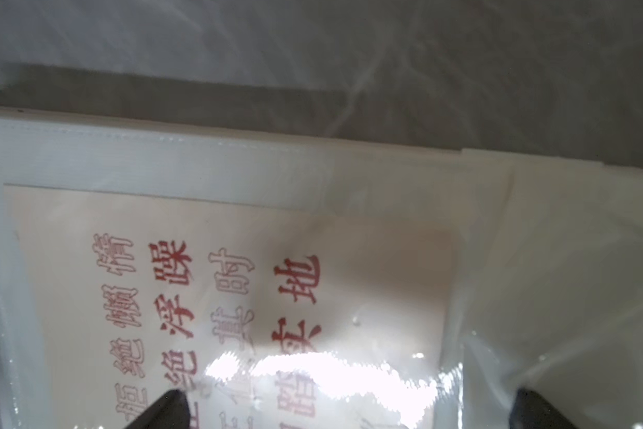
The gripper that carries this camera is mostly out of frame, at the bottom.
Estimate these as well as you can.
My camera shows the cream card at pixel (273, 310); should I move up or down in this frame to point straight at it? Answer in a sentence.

It has to go up to point at the cream card.

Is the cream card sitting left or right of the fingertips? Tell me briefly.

Left, no doubt.

